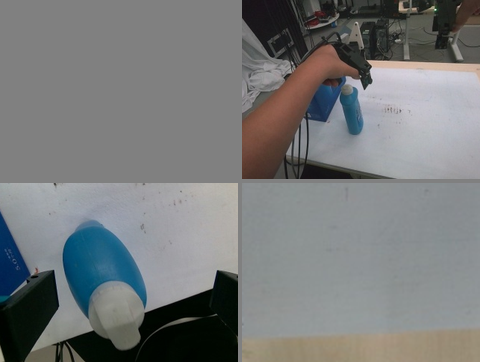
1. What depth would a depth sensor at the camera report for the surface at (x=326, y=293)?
Looks like 0.428 meters.
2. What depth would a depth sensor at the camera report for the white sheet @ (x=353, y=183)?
Looks like 0.369 meters.
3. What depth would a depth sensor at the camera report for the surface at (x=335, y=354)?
Looks like 0.499 meters.
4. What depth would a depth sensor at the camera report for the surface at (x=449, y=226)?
Looks like 0.402 meters.
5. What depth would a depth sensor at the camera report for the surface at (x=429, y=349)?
Looks like 0.509 meters.
